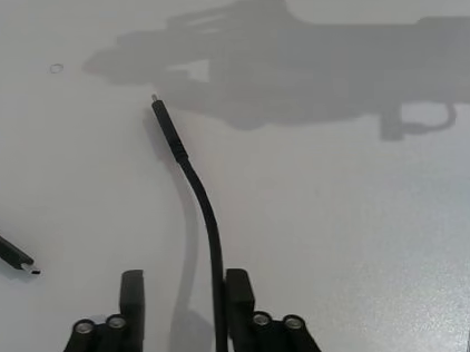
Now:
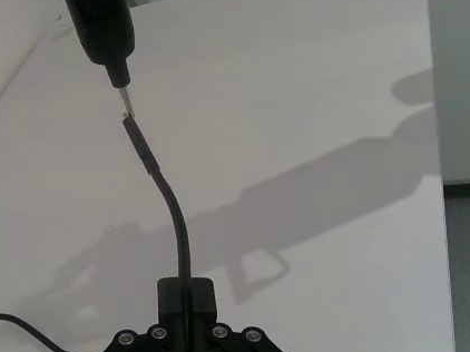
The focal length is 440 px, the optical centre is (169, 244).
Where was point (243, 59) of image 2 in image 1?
out of view
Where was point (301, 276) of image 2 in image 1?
[311, 196]
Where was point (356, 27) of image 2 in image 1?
out of view
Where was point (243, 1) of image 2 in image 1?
out of view
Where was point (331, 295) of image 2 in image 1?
[343, 229]
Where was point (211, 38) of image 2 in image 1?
out of view
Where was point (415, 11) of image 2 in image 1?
out of view
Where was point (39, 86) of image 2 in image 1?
out of view
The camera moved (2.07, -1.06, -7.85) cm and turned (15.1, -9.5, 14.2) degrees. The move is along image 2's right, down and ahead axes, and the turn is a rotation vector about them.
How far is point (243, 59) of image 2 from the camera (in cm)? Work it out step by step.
In image 1: out of view, so can't triangulate
Depth ≈ 51.5 cm
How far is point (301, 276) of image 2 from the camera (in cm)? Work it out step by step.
In image 1: (311, 196)
Lens distortion: small
With the camera's turn undone = (311, 196) rotated by (-15.1, 9.5, -14.2) degrees = (393, 267)
Shift in x = 393 − 301 = 92 px
Pixels from centre = 393 − 169 = 224 px
Depth = (focal length × move right − pixels from centre × move ahead) / shift = (440 × 2.07 − 224 × (-7.85)) / 92 = (910.8 − (-1758.4)) / 92 = 2669.2 / 92 = 29.0 cm
